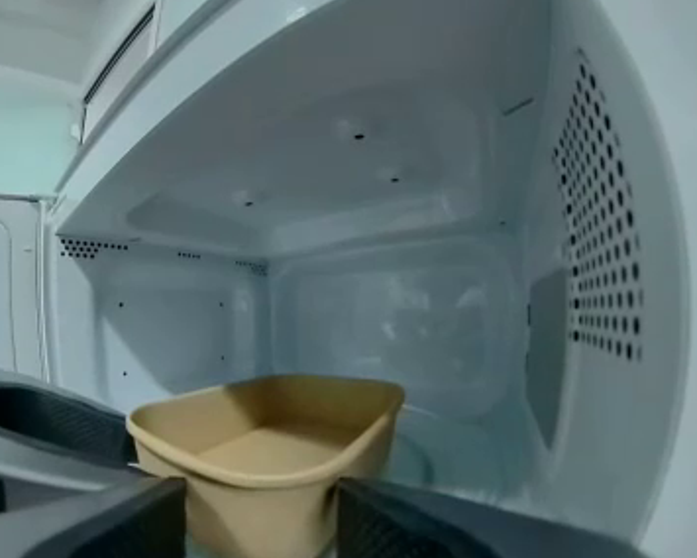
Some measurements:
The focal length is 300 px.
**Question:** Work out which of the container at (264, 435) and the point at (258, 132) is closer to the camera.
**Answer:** the point at (258, 132)

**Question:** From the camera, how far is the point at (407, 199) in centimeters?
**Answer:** 24.6 cm

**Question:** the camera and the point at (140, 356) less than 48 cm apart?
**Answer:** yes

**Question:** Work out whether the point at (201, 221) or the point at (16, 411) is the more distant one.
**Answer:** the point at (201, 221)

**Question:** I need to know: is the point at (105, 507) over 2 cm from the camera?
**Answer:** yes

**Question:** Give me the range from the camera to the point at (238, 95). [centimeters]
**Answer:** 8.5 cm

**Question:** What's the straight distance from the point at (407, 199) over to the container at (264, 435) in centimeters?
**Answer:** 20.5 cm

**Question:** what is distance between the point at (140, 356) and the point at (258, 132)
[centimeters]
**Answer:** 23.4 cm

